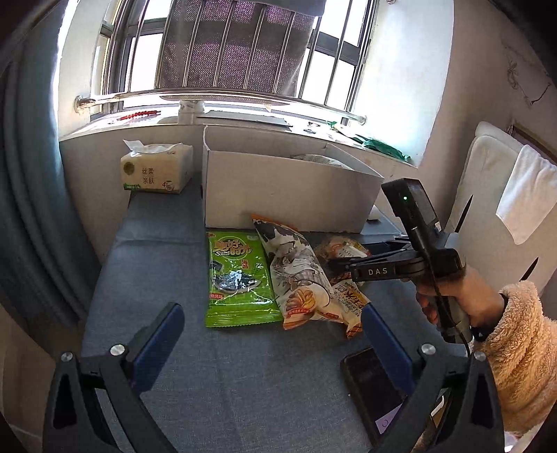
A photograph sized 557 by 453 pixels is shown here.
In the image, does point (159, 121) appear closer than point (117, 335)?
No

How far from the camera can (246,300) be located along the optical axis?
21.1 centimetres

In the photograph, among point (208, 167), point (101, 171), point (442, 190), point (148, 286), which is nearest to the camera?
point (148, 286)

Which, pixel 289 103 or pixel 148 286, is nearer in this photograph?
pixel 148 286

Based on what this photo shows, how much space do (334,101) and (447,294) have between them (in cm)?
104.4

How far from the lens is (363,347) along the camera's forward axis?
7.92 inches

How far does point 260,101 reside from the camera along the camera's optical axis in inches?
30.79

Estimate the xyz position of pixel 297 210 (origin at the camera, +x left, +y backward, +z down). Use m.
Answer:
(-0.035, -0.325, -0.047)

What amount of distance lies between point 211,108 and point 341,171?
0.70m

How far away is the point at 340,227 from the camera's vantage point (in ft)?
1.21

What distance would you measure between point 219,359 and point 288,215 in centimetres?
22.7

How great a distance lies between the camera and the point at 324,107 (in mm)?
835

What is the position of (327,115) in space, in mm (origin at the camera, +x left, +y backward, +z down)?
(-276, -955, -656)

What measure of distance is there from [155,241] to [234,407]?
231mm

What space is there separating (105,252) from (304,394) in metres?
0.69

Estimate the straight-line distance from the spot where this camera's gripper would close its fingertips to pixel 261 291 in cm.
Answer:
9.6

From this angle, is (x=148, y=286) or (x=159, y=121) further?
(x=159, y=121)

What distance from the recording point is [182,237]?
283mm

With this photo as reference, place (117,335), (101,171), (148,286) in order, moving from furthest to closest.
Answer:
(101,171)
(148,286)
(117,335)

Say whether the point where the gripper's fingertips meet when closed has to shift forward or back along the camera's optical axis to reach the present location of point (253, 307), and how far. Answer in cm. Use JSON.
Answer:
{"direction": "forward", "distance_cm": 7.6}

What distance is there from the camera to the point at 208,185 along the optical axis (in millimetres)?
268

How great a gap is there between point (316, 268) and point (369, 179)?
195 millimetres

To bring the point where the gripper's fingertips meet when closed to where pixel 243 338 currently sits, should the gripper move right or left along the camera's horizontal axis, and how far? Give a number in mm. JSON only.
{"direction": "left", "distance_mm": 30}

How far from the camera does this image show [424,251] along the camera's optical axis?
0.570ft

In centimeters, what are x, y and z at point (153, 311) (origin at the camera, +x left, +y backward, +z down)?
(12.5, -18.8, 7.2)

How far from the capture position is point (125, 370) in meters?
0.05

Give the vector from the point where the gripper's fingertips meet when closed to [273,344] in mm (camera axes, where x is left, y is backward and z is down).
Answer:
(1, -61, 65)
